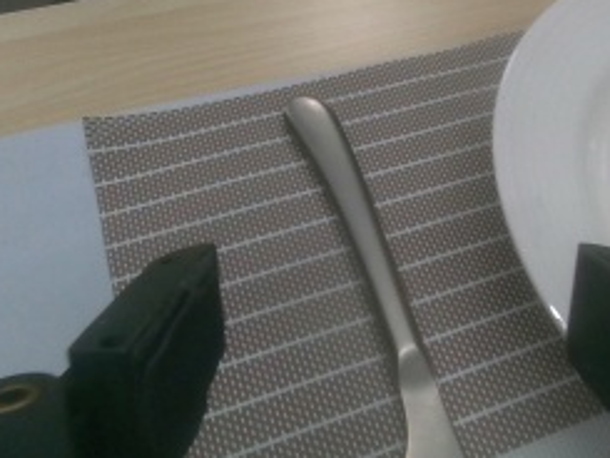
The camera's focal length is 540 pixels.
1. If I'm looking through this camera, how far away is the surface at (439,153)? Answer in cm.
19.7 cm
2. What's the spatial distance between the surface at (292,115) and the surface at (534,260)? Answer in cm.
10.3 cm
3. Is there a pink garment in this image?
No
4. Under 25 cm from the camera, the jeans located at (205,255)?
No jeans visible
